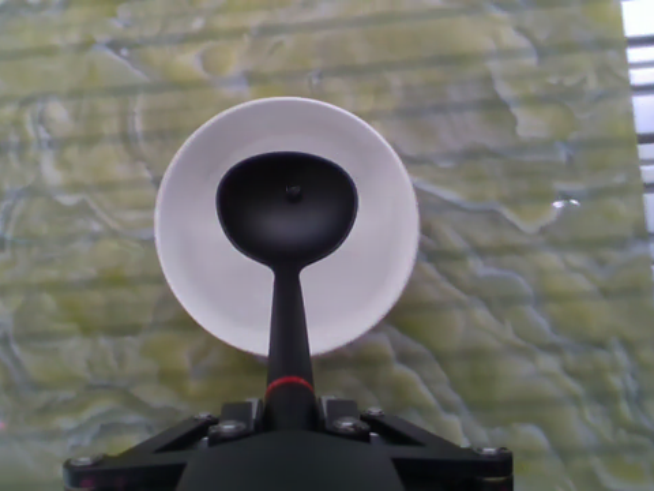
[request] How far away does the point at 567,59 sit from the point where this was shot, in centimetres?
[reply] Approx. 51.1cm.
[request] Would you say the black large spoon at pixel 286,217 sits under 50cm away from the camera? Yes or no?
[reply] Yes.
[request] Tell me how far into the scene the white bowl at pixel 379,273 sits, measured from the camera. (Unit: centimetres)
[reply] Approx. 45.8cm.
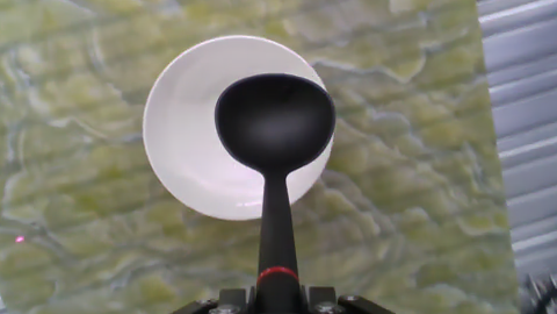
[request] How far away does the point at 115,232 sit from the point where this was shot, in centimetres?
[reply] Approx. 60.4cm.
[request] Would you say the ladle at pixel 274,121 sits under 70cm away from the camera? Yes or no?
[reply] Yes.
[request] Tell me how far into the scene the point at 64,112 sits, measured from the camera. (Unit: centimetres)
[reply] Approx. 56.6cm.
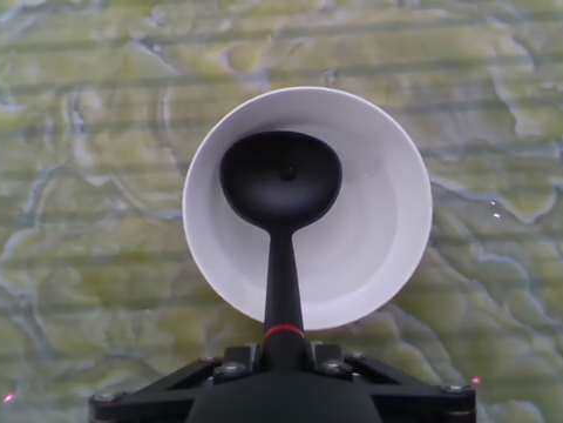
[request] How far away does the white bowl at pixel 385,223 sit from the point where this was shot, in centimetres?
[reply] Approx. 43.3cm.
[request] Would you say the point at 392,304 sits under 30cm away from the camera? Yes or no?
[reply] No.
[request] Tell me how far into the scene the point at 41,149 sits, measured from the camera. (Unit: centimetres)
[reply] Approx. 48.7cm.
